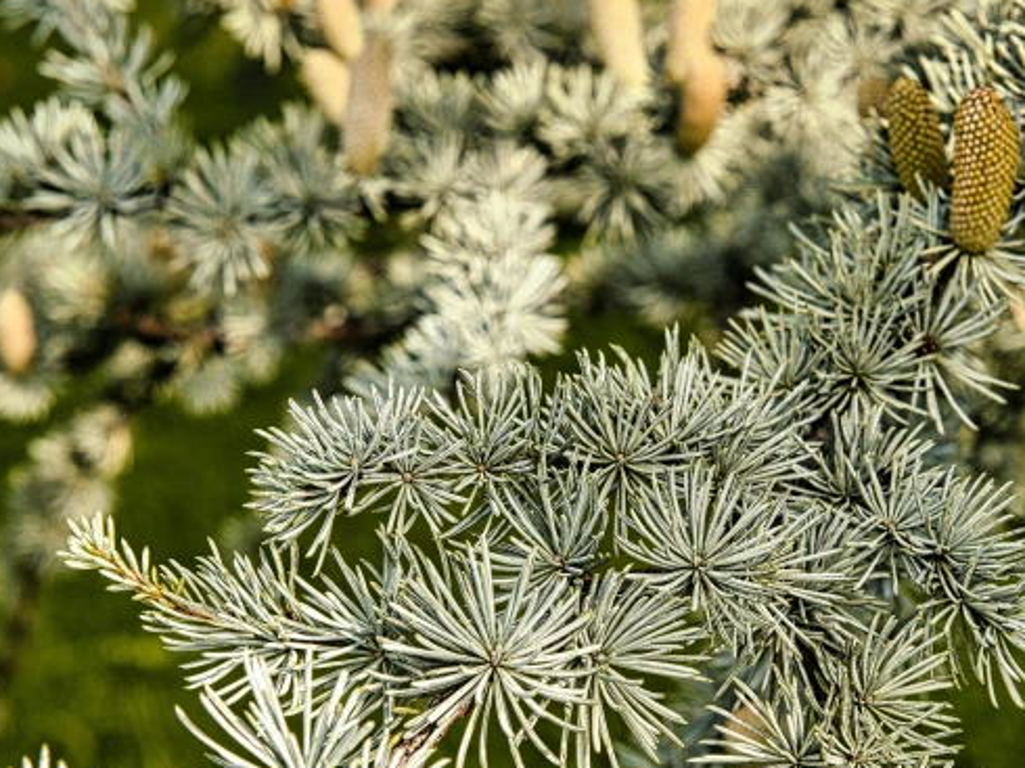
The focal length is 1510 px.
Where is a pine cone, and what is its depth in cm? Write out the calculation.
Location: (982, 170)
Opposite edges: (977, 252), (988, 86)
Span in pixels = sqrt((988 - 977)**2 + (252 - 86)**2) = 166 px
Real span ~ 3.8 cm
Depth = focal length * real span / span in pixels = 1510 * 3.8 / 166 = 34.6 cm
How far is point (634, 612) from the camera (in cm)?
29.8
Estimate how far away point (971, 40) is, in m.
0.389
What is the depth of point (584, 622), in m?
0.292
